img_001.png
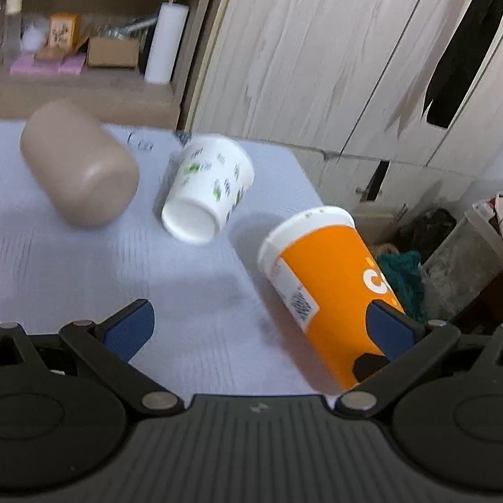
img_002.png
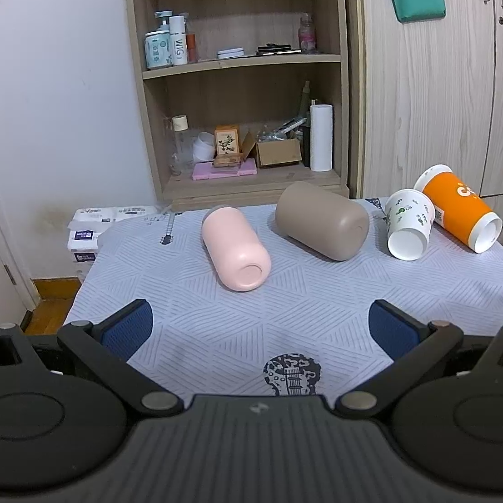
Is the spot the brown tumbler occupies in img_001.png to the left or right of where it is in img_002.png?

left

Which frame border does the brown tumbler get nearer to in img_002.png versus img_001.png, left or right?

right

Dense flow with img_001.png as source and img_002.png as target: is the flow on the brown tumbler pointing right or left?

right

